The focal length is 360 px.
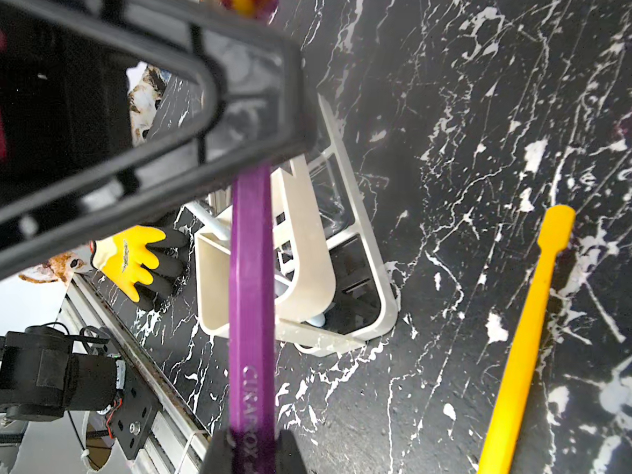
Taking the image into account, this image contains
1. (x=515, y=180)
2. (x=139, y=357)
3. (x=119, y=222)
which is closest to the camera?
(x=119, y=222)

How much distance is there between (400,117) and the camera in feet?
1.025

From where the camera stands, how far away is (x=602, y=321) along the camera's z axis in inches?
8.15

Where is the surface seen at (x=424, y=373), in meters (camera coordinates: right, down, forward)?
(0.067, 0.082, 0.245)

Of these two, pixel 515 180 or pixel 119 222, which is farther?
pixel 515 180

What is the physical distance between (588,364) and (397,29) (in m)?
0.276

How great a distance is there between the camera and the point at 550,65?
25.8 cm

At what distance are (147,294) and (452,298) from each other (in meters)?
0.362

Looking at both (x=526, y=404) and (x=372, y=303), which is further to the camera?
(x=372, y=303)

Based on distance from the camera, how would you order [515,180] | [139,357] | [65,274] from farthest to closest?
[65,274], [139,357], [515,180]

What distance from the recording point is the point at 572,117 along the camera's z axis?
0.242 m

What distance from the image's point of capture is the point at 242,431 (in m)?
0.077

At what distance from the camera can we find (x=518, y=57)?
0.890 feet

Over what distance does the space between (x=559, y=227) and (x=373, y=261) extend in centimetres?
10.7

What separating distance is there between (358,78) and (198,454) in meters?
0.367

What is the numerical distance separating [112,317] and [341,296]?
40.4 cm

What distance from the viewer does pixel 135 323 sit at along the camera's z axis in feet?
1.522

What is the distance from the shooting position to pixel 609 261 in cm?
21.3

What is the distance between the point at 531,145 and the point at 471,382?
141 mm

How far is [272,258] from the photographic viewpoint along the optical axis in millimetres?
80

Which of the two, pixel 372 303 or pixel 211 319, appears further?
pixel 372 303

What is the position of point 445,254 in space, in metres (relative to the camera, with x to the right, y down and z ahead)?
(0.083, 0.011, 0.259)

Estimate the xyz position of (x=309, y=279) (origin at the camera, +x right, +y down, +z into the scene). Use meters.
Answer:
(-0.005, 0.020, 0.183)
